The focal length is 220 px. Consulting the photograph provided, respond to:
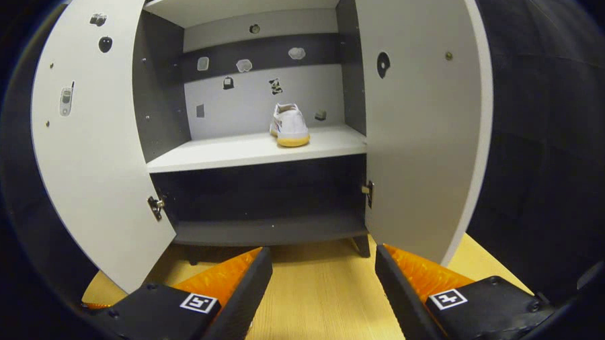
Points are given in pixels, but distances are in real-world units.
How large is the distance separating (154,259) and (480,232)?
1.24 metres

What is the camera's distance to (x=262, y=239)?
43.3cm

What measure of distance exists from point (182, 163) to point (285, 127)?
219 millimetres

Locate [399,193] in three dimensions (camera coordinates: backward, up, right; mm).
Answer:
(-269, -39, 131)

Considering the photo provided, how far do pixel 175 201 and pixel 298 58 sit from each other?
1.865 feet

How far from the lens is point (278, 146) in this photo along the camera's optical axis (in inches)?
16.49

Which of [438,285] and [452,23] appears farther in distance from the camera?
[452,23]

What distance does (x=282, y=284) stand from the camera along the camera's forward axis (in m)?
0.44

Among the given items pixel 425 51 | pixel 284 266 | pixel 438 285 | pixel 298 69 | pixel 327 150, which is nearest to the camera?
pixel 438 285

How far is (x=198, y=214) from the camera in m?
0.53

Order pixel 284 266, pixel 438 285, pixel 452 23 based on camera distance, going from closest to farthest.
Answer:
pixel 438 285 < pixel 452 23 < pixel 284 266

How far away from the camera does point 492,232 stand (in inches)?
25.80

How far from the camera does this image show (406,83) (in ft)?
0.67

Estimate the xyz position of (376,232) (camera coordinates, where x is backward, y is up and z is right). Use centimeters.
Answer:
(-37.5, -13.7, 13.7)

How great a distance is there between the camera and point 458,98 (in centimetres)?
13.0

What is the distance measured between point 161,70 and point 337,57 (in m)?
0.51

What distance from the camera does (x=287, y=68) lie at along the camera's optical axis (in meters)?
0.56

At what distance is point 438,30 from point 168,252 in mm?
799

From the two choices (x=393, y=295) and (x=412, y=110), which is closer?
(x=393, y=295)

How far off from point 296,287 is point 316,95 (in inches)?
23.07

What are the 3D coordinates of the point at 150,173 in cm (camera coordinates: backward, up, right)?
(-38.2, -1.5, -33.4)

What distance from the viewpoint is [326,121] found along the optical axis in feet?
2.06

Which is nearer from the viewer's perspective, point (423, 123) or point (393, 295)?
point (393, 295)
